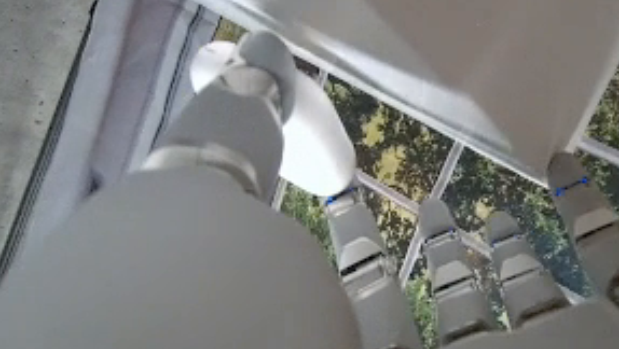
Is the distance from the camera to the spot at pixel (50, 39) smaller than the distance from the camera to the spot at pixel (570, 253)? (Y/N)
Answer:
N
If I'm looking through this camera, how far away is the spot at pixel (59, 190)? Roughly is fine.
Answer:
90 centimeters
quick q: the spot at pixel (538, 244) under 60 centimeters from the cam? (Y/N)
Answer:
Y
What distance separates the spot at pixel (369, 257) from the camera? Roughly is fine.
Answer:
15 centimeters
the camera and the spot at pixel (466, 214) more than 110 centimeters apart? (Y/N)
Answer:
N
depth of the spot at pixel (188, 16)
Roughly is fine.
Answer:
75 centimeters
